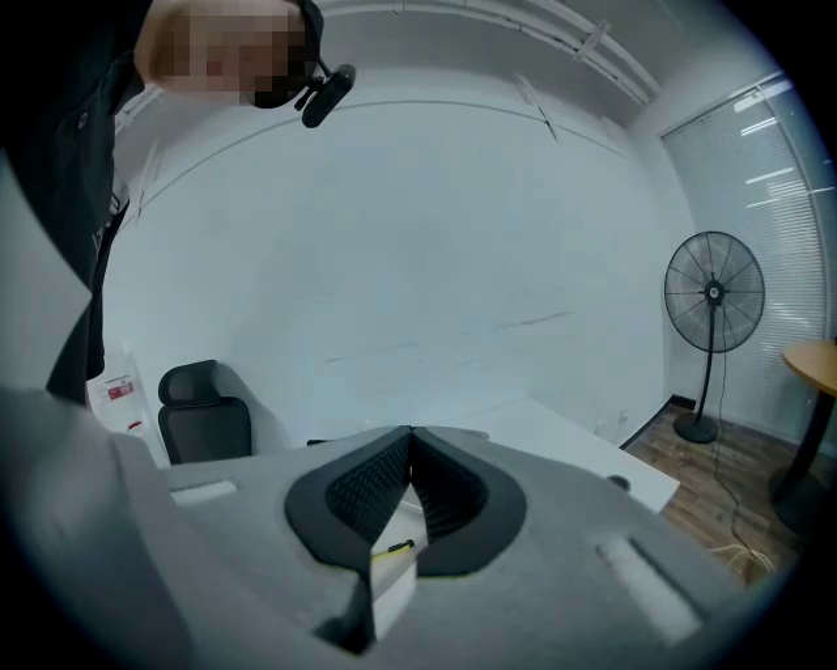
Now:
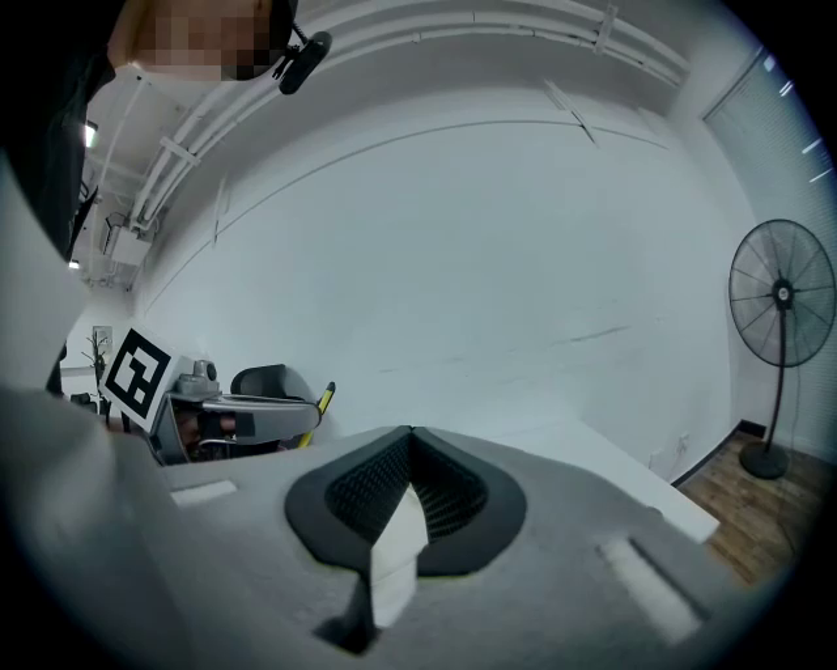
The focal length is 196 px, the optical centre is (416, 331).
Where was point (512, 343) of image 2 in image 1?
[466, 326]
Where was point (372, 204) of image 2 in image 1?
[320, 171]
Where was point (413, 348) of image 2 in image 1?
[363, 333]
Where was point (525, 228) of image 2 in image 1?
[482, 212]
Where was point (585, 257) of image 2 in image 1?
[537, 245]
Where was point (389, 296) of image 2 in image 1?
[334, 274]
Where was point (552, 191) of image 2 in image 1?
[511, 179]
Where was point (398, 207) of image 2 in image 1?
[349, 176]
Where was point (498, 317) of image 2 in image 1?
[453, 299]
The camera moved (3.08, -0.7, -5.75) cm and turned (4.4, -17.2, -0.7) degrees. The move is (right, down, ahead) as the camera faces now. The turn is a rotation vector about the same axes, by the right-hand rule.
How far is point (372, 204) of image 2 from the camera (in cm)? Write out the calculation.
Same point in image 1: (320, 171)
Lens distortion: too large to triangulate
Depth by eye ≈ 76.0 cm
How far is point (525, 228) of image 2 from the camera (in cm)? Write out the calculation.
Same point in image 1: (482, 212)
Lens distortion: too large to triangulate
Depth by eye ≈ 64.6 cm
